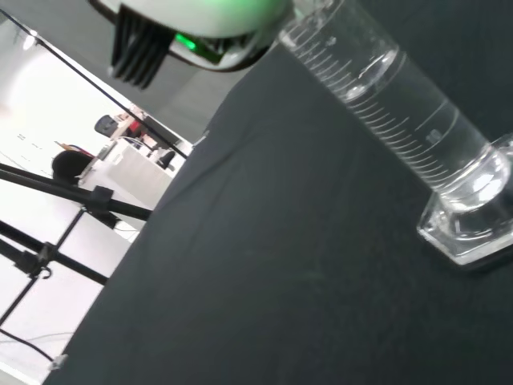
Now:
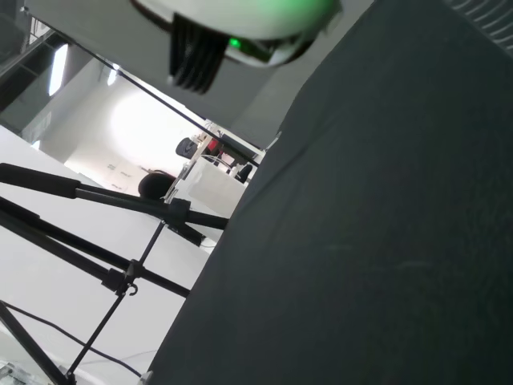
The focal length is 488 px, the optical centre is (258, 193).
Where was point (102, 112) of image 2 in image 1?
[15, 78]
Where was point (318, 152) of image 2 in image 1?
[243, 161]
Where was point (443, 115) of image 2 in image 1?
[349, 151]
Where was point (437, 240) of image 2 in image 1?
[332, 258]
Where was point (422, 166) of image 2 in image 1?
[328, 193]
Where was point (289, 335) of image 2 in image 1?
[206, 328]
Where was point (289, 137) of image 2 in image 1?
[217, 139]
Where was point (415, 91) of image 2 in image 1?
[330, 123]
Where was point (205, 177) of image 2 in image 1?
[126, 160]
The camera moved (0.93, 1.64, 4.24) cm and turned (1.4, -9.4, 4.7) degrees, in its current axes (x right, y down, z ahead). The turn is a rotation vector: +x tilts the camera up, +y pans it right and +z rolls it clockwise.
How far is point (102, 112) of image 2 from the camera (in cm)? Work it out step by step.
Match in image 1: (15, 78)
Lens distortion: small
Corrected for the turn = (15, 78) rotated by (-1.4, 9.4, -4.7) degrees = (102, 113)
Disparity in y = 113 − 112 = 1 px, too small to triangulate
Estimated depth ≈ 667.5 cm
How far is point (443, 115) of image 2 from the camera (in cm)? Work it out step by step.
Match in image 1: (349, 151)
Lens distortion: small
Corrected for the turn = (349, 151) rotated by (-1.4, 9.4, -4.7) degrees = (431, 150)
Disparity in y = 150 − 115 = 35 px
Pixels from centre = 150 − 193 = -43 px
Depth = (focal length × move down − pixels from centre × move ahead) / disparity = (488 × 1.64 − (-43) × 4.24) / 35 = (800.32 − (-182.32)) / 35 = 982.64 / 35 = 28.1 cm
